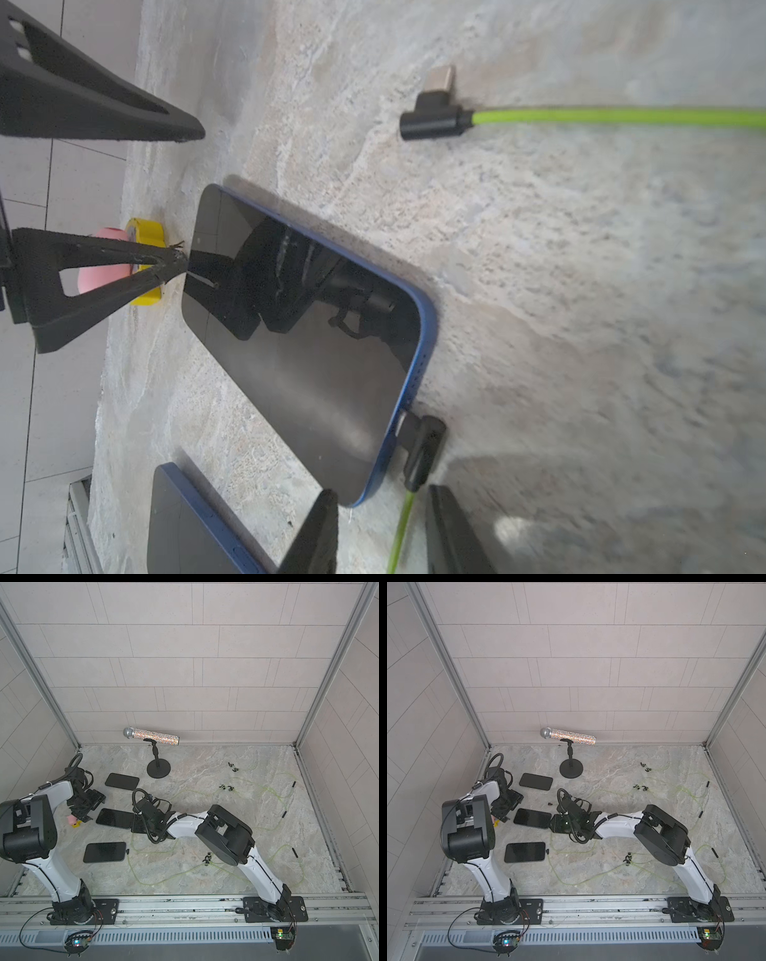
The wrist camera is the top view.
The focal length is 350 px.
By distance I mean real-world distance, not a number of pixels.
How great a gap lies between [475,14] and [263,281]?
0.372ft

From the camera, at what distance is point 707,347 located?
6.5cm

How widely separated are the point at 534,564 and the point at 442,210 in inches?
3.41

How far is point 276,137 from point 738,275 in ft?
0.533

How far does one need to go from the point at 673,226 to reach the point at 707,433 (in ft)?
0.121

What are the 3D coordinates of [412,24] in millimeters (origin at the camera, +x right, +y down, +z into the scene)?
(9, -78, 116)

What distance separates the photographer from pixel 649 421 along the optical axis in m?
0.069

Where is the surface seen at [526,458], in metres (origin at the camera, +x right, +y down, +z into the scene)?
(0.034, 0.039, 0.083)

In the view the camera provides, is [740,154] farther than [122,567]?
No

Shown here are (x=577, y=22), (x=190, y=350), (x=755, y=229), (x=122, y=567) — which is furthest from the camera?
(x=122, y=567)

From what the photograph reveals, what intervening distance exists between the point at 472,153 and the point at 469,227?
0.019 m

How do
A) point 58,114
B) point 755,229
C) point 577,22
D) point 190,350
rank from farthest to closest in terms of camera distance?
point 190,350, point 58,114, point 577,22, point 755,229

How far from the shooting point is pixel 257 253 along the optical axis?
153mm

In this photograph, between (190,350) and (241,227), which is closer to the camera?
(241,227)

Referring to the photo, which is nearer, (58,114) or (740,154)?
(740,154)

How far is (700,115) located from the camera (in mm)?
68

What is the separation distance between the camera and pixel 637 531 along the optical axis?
69 mm

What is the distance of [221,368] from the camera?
0.184m

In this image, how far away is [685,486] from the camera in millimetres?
65

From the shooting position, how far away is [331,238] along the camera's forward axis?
0.135m

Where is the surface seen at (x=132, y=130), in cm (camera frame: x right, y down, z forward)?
(-10.7, -6.2, 15.2)

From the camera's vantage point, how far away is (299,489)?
5.38 inches
